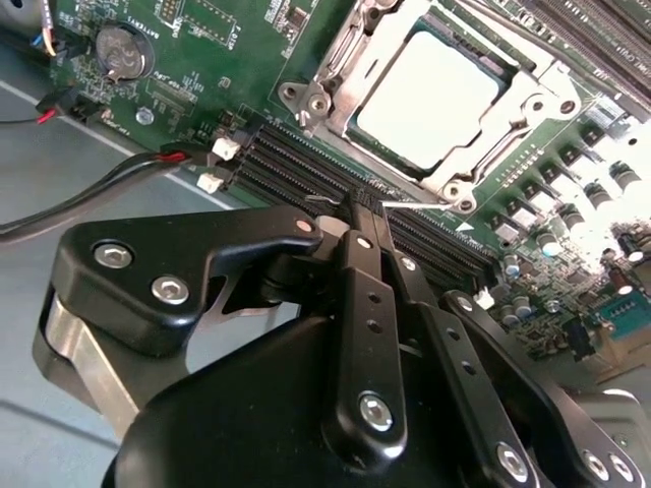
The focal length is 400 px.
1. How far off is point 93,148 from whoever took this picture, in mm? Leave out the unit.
183
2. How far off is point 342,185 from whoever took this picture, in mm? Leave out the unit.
188
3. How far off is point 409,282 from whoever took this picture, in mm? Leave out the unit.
117
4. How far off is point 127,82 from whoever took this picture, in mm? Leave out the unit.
175
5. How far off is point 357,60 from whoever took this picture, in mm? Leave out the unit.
149
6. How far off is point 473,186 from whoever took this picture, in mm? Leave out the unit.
175
